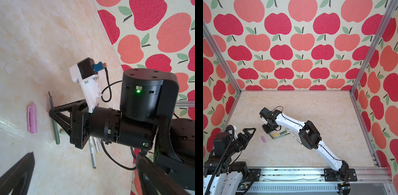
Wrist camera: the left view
- What is the depth gap between the gripper fingertips and the gripped pen near (55, 130), along the approach direction only? [cm] Digits only.
= 15.3
- What's the horizontal offset of the pink cap near (32, 118) from the tool tip in this view? [cm] Digits only. Count right as positive.
= -10.8
- With 27 centimetres more along my pointing direction, would I still be short of the pink cap near (32, 118)? Reply YES or NO.
= NO
- left or right for the gripped pen near (55, 130)
= left
